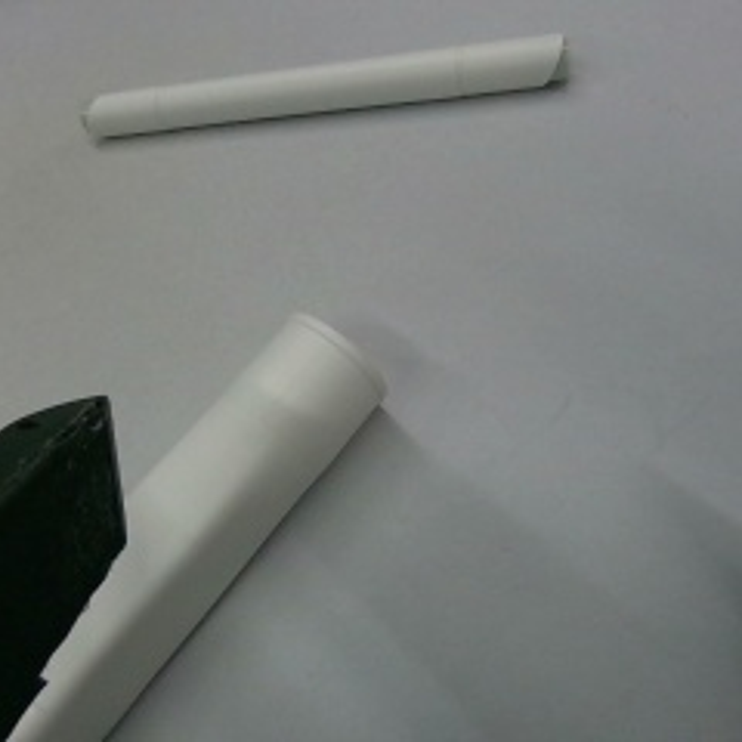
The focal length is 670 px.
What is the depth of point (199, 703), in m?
0.115
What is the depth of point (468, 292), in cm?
15.0
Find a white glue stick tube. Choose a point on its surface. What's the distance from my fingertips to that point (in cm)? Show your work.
Where the fingertips would meet: at (435, 409), depth: about 11.2 cm
White glue stick tube: at (505, 66), depth: about 17.4 cm
Forward = object depth - fingertip depth = 17.4 - 11.2 = 6.2 cm
Right of the fingertips: about 2.3 cm
Down from the fingertips: about -8.6 cm
Total distance = sqrt(forward^2 + right^2 + down^2) = sqrt(6.2^2 + 2.3^2 + (-8.6)^2) = 10.8 cm
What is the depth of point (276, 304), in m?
0.160
